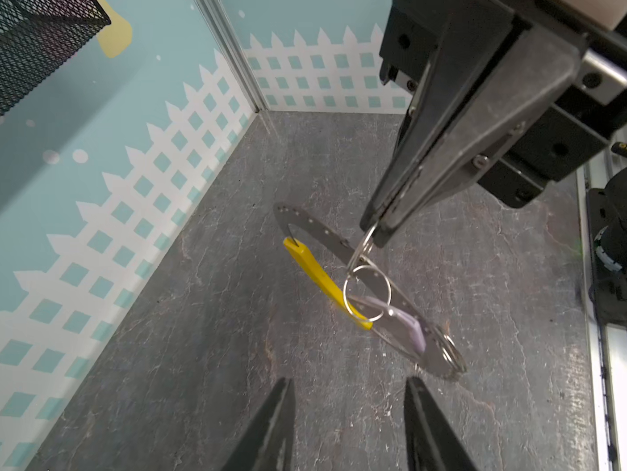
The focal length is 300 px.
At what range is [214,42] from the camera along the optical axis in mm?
703

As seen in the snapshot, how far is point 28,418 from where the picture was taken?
533 millimetres

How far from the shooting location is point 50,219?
0.510 m

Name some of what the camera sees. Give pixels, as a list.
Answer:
- keyring (313, 229)

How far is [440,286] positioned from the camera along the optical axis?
0.424 metres

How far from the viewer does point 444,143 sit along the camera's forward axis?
89 millimetres

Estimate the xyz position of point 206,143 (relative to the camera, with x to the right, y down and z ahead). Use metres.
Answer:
(-0.248, -0.204, 0.733)

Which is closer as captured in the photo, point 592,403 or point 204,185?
point 592,403

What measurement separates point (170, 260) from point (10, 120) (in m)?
0.289

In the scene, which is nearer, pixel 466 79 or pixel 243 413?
pixel 466 79

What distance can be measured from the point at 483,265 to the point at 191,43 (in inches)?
27.72

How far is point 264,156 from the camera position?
0.706 meters

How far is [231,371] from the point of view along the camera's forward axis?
0.467 metres

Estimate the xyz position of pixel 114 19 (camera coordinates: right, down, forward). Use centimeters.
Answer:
(-33.1, -34.0, 53.3)

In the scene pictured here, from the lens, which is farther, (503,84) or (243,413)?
(243,413)

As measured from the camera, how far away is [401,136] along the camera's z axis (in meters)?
0.139

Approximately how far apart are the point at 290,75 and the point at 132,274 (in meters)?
0.542

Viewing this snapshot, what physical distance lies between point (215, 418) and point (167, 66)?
60.0 cm
